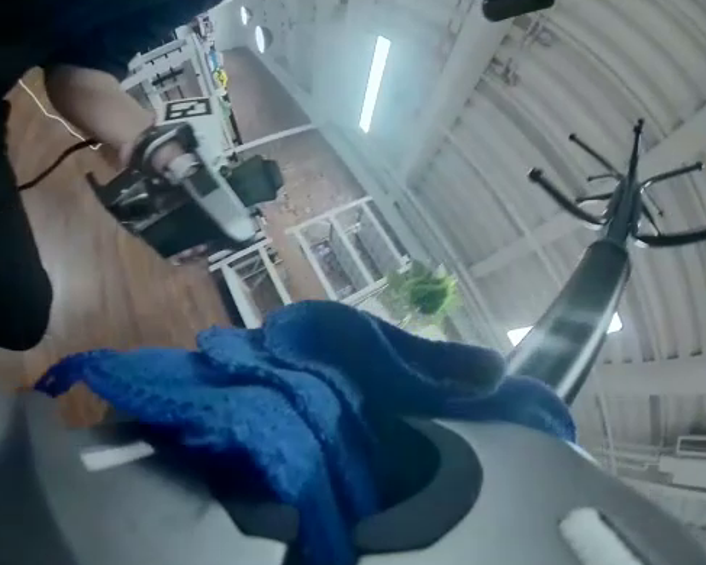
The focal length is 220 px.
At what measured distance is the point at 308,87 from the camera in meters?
3.535

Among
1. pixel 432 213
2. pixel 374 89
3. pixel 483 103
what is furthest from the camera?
pixel 432 213

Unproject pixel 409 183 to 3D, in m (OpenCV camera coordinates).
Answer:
(0.800, -1.403, 2.875)

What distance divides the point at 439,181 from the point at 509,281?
1.668 metres

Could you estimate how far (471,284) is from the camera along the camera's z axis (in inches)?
103.78

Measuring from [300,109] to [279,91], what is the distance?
0.707 metres

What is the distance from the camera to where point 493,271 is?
2699 mm

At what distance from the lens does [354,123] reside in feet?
10.615

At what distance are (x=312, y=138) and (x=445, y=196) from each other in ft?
7.857

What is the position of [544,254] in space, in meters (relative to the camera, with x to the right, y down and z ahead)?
(2.051, -0.294, 1.894)

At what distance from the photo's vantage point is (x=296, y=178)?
3067mm

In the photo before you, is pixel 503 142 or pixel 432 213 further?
pixel 432 213

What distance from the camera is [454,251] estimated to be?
271.9 cm

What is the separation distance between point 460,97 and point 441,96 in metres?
0.242

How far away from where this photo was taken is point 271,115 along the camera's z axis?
3162 mm

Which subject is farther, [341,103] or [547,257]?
[341,103]

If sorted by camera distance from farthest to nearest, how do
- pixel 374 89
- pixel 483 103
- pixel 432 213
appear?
pixel 432 213
pixel 374 89
pixel 483 103

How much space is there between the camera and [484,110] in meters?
1.677

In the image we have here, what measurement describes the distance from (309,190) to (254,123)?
66.98 inches

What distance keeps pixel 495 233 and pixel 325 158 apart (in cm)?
274.4

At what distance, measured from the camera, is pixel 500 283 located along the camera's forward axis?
265.7cm

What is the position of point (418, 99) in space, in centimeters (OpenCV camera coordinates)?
(84.0, -235.2, 224.3)

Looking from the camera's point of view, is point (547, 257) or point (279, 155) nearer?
point (547, 257)
